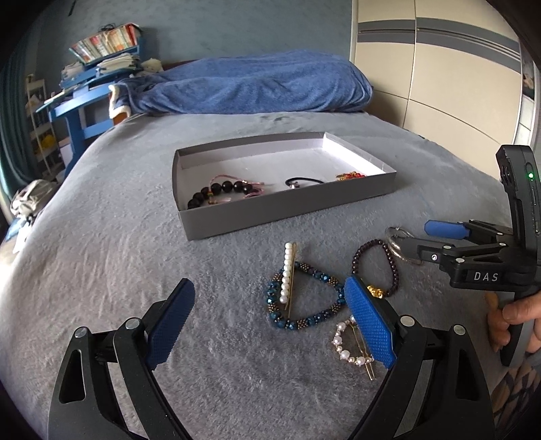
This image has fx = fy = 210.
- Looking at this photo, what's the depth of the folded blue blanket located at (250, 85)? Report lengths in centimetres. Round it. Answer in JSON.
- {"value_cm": 84}
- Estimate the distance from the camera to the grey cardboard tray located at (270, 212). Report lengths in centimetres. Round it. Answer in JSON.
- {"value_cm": 21}
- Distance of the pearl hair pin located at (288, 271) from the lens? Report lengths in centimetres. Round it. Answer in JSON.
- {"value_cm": 16}
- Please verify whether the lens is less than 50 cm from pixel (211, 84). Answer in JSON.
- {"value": false}
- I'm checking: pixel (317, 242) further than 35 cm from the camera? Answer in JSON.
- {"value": false}
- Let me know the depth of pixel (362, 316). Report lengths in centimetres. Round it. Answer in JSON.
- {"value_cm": 8}
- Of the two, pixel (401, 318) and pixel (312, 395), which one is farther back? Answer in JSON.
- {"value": "pixel (312, 395)"}
